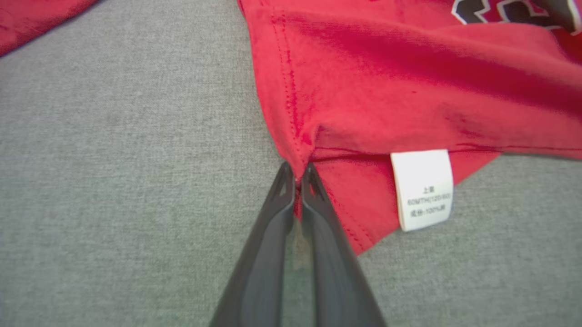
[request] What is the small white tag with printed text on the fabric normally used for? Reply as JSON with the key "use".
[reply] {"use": "giving information such as the size and material of the item"}
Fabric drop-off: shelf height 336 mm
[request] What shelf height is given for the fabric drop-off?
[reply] 336 mm
[request] What distance separates the white care label at (425, 188) from the point at (386, 90)? I need it in centimetres. No need to be exact. Just the number.
[reply] 5
[request] Pick the nearer of pixel (277, 238) and the point at (386, 90).
[reply] pixel (277, 238)
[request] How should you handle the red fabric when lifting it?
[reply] Grip it firmly and lift slowly.
[request] What's the spatial distance between pixel (308, 154) and pixel (259, 192)? I need it in centimetres. No need to be exact. Just the number.
[reply] 3
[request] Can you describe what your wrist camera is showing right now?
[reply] Dark gripper fingers reach in from the bottom of the view and meet at the edge of a piece of red fabric. The fabric is folded, with a small white tag attached and some black and white markings near the top right. It lies on a plain grey surface.
